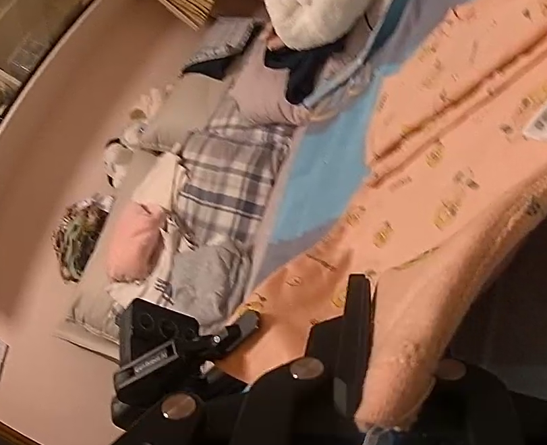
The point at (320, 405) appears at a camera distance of 8.1cm.
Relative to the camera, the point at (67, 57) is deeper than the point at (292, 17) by 74.5cm.
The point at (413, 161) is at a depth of 35.8cm.
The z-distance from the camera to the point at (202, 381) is 36.4cm.
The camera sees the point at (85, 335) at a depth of 134.1cm.
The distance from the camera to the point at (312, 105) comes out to 94.1cm.
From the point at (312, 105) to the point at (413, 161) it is 62.4cm.
